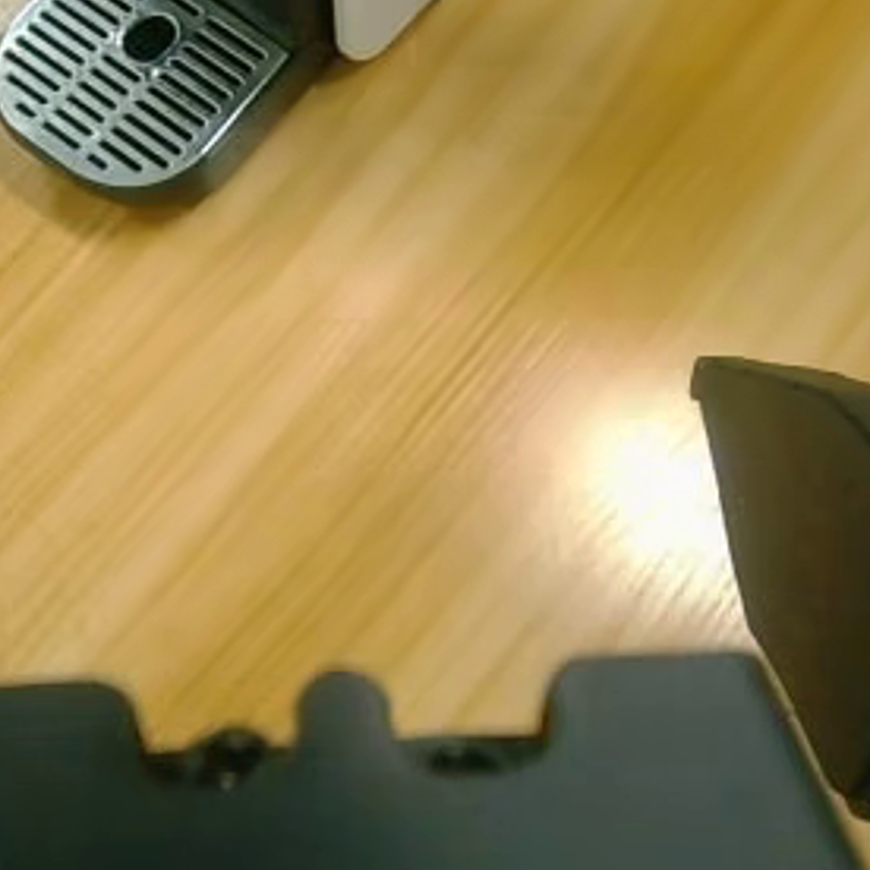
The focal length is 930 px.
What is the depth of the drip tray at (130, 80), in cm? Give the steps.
Actual span ≈ 8.6 cm
Edge pixels: (25, 9), (234, 149)
Span in the image = sqrt((234 - 25)^2 + (149 - 9)^2) = 252 px
Distance = focal length * actual span / span in the image = 930 * 8.6 / 252 = 31.7 cm
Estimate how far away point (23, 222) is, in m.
0.32
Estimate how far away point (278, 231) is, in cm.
31.4
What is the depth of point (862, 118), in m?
0.31
